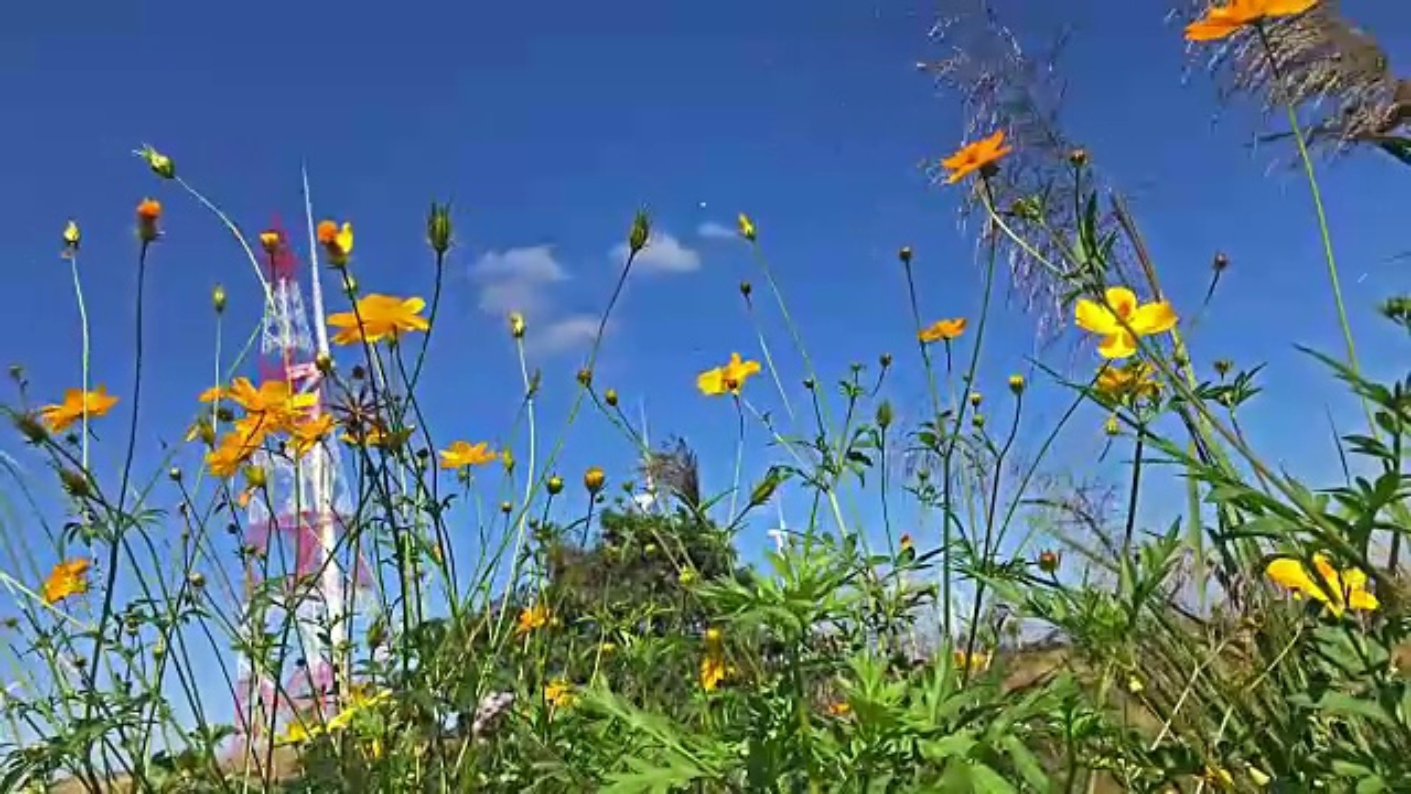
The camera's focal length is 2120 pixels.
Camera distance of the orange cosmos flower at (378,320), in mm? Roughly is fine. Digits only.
1164

